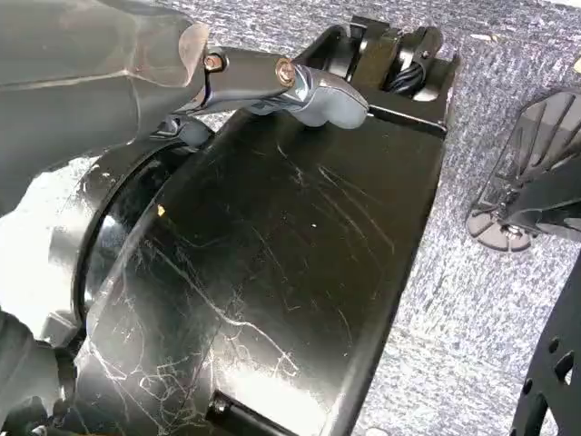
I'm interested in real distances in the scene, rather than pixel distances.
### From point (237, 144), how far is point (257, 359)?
6.4 centimeters.

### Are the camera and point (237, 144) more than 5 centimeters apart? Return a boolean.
True

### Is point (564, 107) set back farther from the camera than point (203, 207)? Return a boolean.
True

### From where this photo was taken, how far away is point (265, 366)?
8.7 centimeters.

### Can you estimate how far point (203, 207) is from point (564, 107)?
36.6 centimeters.

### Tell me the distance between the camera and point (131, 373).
9.1 centimeters.

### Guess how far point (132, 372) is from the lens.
9.1 centimeters.

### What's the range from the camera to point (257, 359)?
8.8 centimeters.

